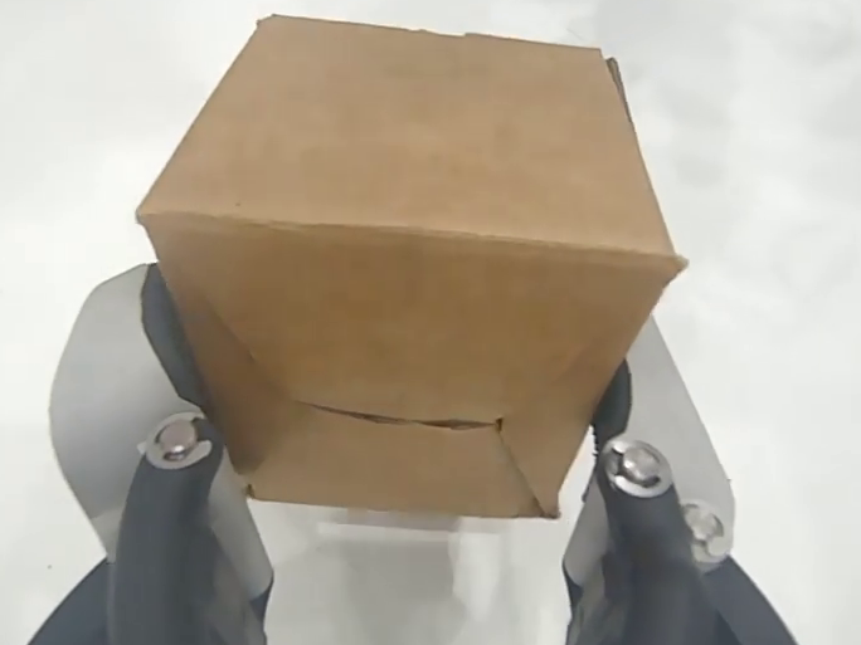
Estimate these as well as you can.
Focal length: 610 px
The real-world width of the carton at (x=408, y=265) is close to 8 cm.
